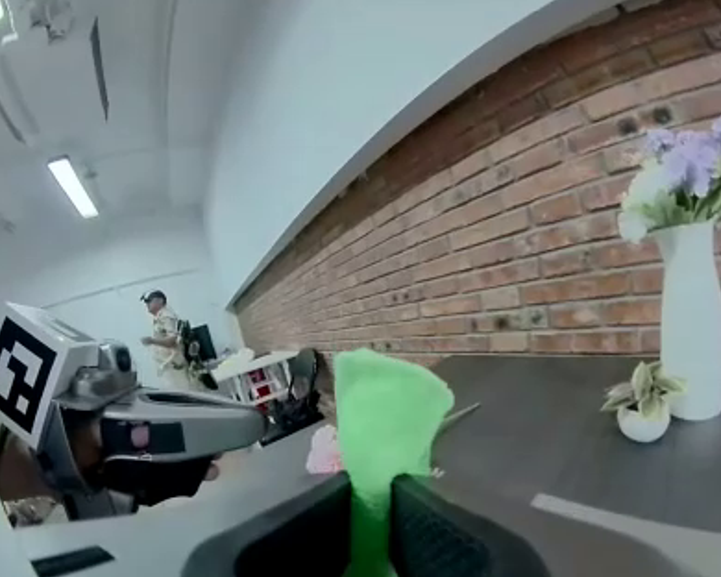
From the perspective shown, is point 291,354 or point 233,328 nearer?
point 291,354

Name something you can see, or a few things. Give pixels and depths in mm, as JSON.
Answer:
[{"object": "cloth", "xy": [379, 417], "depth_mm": 100}]

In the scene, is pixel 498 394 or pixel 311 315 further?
pixel 311 315

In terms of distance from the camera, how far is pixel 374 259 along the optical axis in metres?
1.071

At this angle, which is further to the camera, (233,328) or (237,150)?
(233,328)

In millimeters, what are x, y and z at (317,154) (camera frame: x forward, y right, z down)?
(1016, -161, -501)

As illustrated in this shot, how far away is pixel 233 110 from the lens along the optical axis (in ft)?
6.077

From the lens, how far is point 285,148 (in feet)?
4.045

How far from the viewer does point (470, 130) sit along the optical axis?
2.160ft

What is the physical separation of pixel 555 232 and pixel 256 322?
294.0 centimetres

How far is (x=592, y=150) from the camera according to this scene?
0.440 m

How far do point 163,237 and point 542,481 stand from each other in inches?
187.83

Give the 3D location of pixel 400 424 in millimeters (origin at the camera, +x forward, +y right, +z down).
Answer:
(98, 15, 52)

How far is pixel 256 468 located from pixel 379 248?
2.669ft

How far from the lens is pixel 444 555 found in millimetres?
54

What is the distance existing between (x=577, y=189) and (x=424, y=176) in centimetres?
43.1

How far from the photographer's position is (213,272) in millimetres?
3998

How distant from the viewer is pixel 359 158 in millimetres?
867
